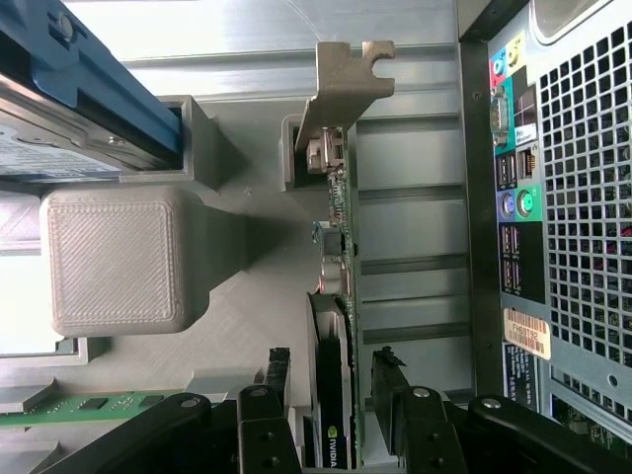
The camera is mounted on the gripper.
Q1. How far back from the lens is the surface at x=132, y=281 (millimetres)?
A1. approximately 72 mm

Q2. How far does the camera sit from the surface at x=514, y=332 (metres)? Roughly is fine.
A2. approximately 0.19 m

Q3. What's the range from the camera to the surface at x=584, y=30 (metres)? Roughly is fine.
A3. approximately 0.14 m

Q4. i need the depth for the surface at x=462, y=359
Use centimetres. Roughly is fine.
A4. approximately 22 cm

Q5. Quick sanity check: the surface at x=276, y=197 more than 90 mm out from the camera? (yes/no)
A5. yes

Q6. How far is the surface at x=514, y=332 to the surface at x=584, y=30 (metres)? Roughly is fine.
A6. approximately 0.13 m

